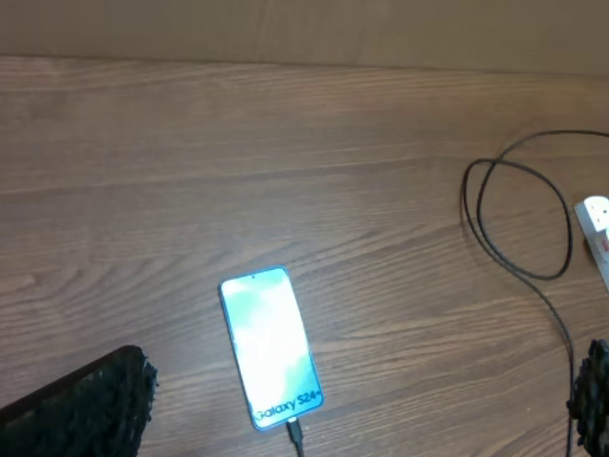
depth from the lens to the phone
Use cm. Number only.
48.1
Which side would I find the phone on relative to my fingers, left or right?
left
